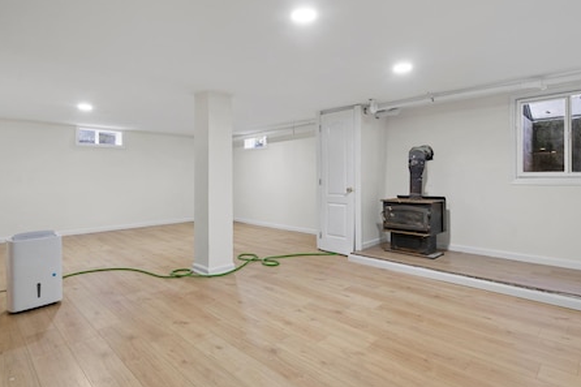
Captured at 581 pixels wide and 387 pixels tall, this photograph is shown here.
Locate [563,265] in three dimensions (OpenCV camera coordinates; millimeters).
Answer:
(3490, 902, 4049)

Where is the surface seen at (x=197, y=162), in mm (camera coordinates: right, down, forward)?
(-1227, -423, 4031)

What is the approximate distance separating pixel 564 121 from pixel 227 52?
441 cm

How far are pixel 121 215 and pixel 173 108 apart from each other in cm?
377

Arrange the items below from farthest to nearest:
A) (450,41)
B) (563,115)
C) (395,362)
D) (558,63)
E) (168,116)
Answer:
(168,116)
(563,115)
(558,63)
(450,41)
(395,362)

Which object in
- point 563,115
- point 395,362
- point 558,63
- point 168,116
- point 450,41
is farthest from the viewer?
point 168,116

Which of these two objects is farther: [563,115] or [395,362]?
[563,115]

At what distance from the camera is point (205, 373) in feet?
6.73

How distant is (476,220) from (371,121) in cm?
222

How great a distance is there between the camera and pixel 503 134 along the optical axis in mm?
4427

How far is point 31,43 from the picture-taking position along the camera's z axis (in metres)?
2.55

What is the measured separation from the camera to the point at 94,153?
707 centimetres

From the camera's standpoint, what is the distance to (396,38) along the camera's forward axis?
2.52 m

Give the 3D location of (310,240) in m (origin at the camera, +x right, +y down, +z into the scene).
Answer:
(0.40, 0.92, 6.28)

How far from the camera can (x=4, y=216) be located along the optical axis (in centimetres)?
596

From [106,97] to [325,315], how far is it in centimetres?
416

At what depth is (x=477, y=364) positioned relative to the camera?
216cm

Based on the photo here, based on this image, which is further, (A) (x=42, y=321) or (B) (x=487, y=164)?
(B) (x=487, y=164)

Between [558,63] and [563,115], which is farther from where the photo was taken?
[563,115]

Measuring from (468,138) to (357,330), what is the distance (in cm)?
361

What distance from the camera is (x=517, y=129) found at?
14.2 ft

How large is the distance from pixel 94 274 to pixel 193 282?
1434 mm

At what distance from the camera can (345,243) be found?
16.6 ft
